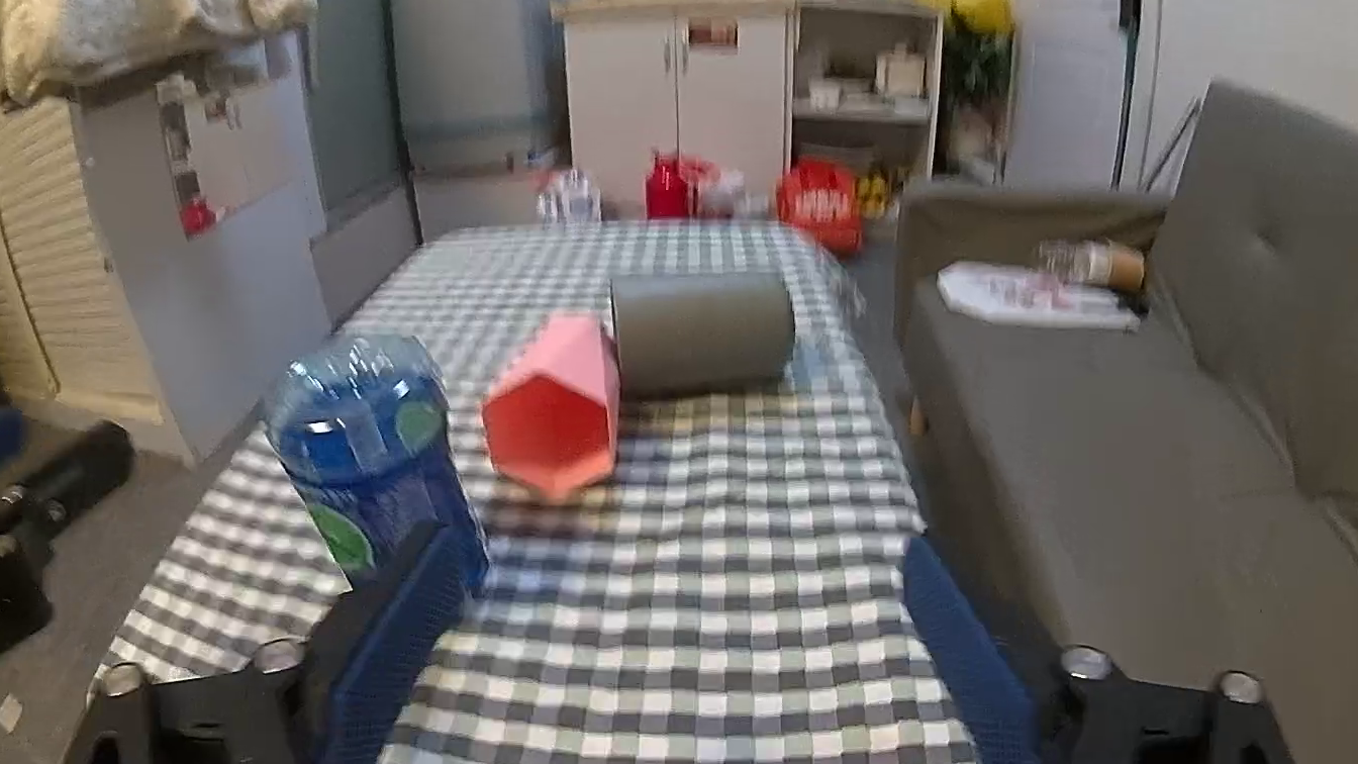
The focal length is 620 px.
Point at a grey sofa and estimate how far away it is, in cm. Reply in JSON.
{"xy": [1191, 389], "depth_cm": 70.5}
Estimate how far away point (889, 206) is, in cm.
200.0
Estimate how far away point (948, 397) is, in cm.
81.9
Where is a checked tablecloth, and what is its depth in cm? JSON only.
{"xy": [685, 651], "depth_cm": 22.6}
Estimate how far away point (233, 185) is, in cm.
113.8
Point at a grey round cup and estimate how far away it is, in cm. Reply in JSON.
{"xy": [700, 330], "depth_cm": 34.7}
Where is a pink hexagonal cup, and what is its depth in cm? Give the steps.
Pixel: (552, 409)
Endpoints: (483, 402), (619, 408)
Size in pixels = √((619 − 483)² + (408 − 402)²) = 136 px
Actual size ≈ 6.5 cm
Depth = focal length × actual size / size in pixels = 620 × 6.5 / 136 = 29.6 cm
